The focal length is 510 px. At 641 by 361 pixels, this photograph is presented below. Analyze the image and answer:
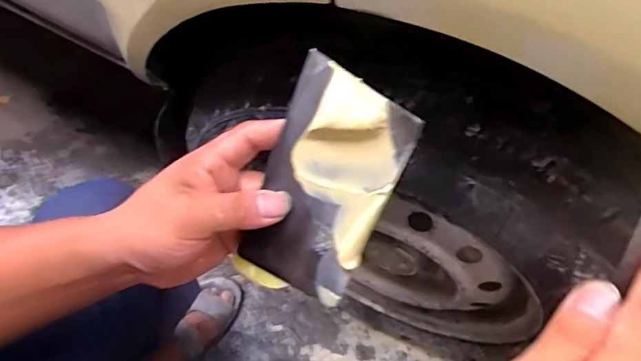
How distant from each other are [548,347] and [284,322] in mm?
744

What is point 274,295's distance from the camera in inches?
37.12

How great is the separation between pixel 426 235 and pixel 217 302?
47.4cm

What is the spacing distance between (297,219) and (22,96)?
3.697 ft

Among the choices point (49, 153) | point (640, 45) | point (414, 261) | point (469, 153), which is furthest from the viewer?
point (49, 153)

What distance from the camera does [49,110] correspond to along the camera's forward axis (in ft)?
3.812

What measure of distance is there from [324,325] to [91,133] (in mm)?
663

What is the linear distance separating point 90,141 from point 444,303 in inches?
33.15

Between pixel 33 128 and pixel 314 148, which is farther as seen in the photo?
pixel 33 128

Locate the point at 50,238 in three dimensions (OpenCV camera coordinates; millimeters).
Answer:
(-178, 38, 335)

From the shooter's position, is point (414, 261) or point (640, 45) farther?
point (414, 261)

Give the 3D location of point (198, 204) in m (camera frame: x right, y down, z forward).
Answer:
(-0.070, 0.014, 0.293)

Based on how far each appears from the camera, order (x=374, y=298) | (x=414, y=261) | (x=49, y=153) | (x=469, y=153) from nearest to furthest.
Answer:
(x=469, y=153)
(x=414, y=261)
(x=374, y=298)
(x=49, y=153)

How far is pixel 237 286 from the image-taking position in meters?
0.939

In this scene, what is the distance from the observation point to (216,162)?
0.310 metres

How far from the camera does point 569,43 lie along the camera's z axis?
263 mm

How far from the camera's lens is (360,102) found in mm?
281

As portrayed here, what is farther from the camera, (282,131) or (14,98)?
(14,98)

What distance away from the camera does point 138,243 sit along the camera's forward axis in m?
0.294

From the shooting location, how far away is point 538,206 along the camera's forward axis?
403 millimetres

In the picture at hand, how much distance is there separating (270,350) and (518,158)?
0.643 m

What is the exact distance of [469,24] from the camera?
0.910ft

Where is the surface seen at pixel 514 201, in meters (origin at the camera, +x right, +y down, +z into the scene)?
(0.156, 0.017, 0.408)
